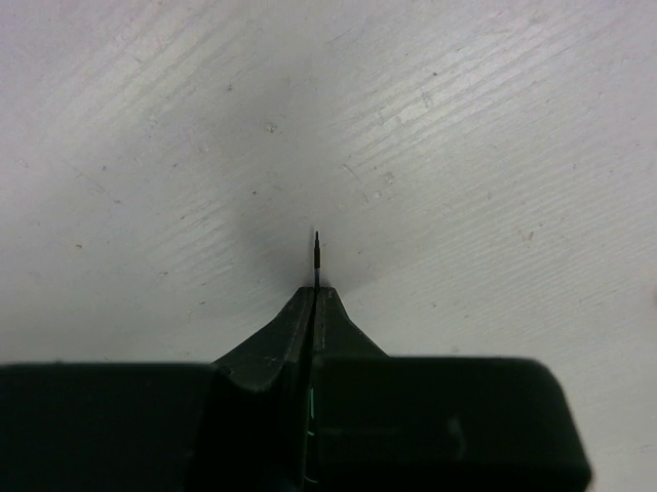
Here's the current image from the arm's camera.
Camera distance of pixel (382, 92), in mm? Use a full sentence. Pixel (382, 92) has a depth from the camera of 107 mm.
So which is further, pixel (524, 263) or pixel (458, 464)? Use a full sentence. As for pixel (524, 263) and pixel (458, 464), the farther away is pixel (524, 263).
Pixel (385, 283) and pixel (122, 144): which is further from the camera? Use a full sentence. Between pixel (385, 283) and pixel (122, 144), the more distant from the lens is pixel (385, 283).
Between pixel (382, 92) and pixel (524, 263), how far is it, in mm? Use a full sentence. distance from pixel (524, 263) to pixel (382, 92) is roughly 83 mm
From the camera, how far is pixel (593, 95), in mm? Use a full sentence. Pixel (593, 95) appears at a camera distance of 112 mm.
